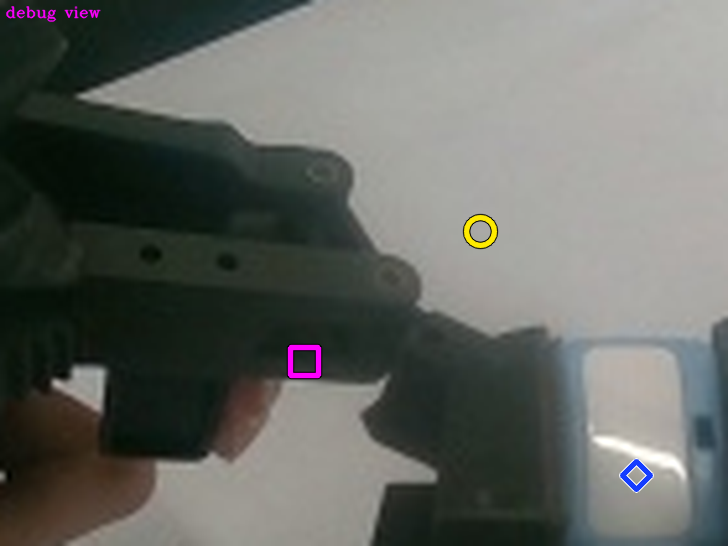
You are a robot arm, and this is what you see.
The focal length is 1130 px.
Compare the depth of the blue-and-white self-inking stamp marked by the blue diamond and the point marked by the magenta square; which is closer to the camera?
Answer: The blue-and-white self-inking stamp marked by the blue diamond.
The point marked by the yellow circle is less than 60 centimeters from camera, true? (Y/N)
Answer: Y.
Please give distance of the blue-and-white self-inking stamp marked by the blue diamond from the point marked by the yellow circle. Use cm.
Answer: 27.3 centimeters.
